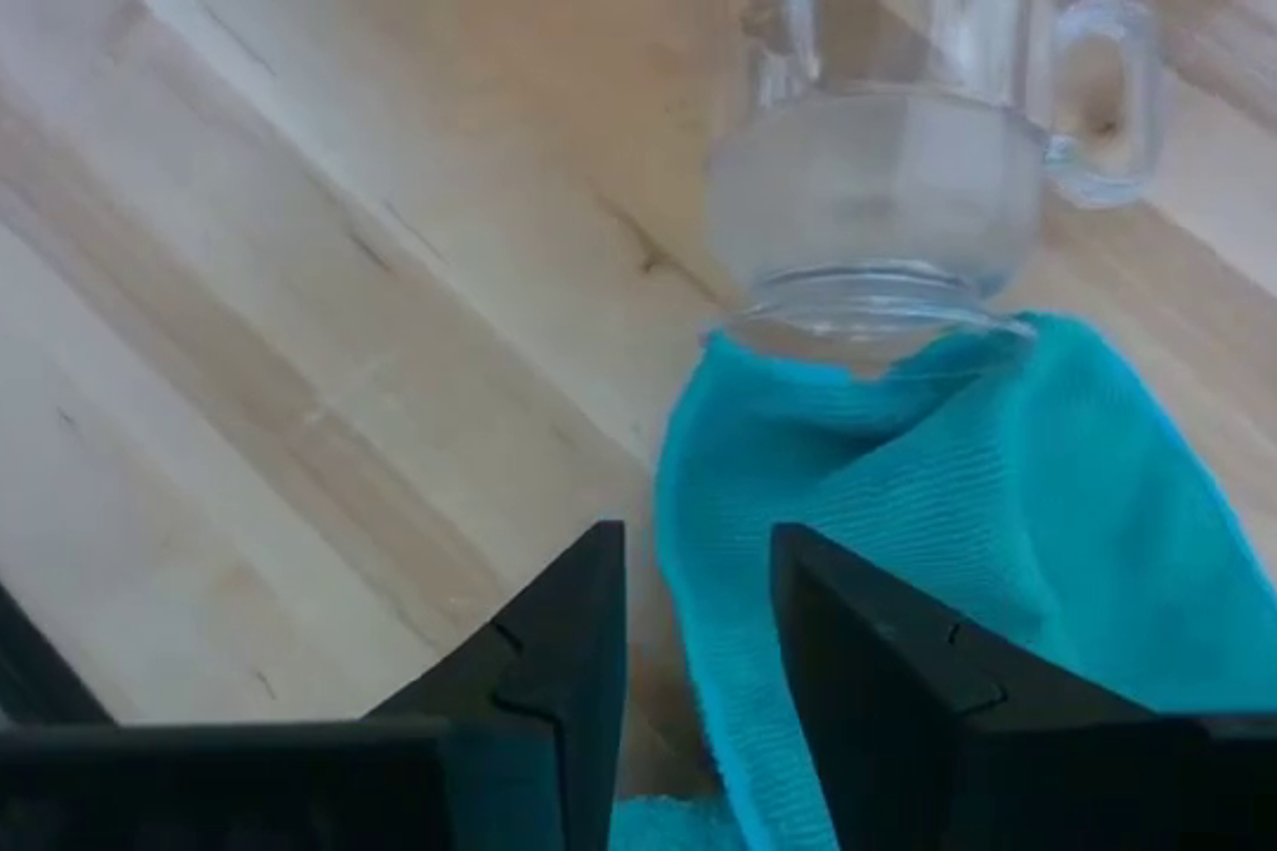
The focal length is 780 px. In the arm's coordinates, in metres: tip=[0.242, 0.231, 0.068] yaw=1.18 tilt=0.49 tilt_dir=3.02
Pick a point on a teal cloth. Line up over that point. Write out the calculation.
Teal cloth: at (1008, 481)
Where the gripper would land: (732, 536)
Error right in the picture ≈ 0.057 m
Error up in the picture ≈ 0.012 m
Picture right, in the arm's axes = (cos(yaw), sin(yaw)) = (cos(1.18), sin(1.18)) = (0.381, 0.925)
Picture up, in the arm's axes = (-sin(yaw), cos(yaw)) = (-0.925, 0.381)
Move = error right × picture right + error up × picture up = 0.057 × (0.381, 0.925) + 0.012 × (-0.925, 0.381) = (0.011, 0.057) m
Goal = tip + move = (0.242, 0.231) + (0.011, 0.057) = (0.253, 0.288) m
Distance to move = √(0.011² + 0.057²) = 0.058 m
Lined up already (within 0.02 m)? 0.058 ≥ 0.02, so no
